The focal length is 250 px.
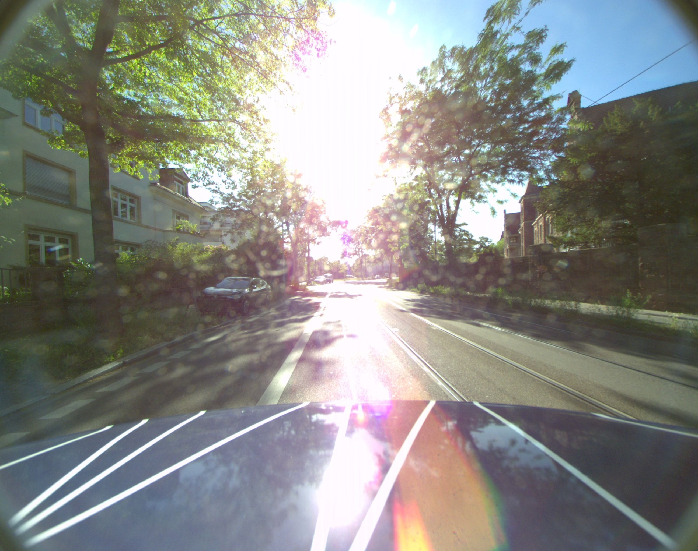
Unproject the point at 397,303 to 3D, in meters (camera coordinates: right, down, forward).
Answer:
(2.74, 1.46, 14.36)

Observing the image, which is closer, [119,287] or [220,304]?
[220,304]

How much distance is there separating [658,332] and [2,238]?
2159 centimetres

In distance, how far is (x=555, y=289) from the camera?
1177 cm

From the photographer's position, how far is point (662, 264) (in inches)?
306

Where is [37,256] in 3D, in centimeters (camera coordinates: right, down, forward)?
(-1677, -116, 1312)

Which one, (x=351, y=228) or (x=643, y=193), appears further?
(x=351, y=228)

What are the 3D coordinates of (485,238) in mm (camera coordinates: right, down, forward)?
(41320, -12158, 74914)

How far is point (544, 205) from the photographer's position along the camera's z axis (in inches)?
610

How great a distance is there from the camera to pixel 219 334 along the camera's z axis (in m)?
7.58

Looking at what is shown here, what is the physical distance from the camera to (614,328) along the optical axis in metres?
6.27

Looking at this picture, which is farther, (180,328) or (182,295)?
(182,295)

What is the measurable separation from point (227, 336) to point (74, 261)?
1164 centimetres

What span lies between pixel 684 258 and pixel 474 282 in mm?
11537

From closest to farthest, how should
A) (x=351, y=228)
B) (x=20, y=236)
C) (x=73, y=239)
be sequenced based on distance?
(x=20, y=236) < (x=73, y=239) < (x=351, y=228)

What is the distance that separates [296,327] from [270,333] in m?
0.95

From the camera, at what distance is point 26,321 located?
21.2 ft

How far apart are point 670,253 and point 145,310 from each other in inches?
748

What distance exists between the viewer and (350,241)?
234 ft

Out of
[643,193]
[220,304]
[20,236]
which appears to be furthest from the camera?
[643,193]

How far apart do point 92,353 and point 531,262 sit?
1702 centimetres

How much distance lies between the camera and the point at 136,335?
5774 millimetres

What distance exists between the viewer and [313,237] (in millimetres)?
40150
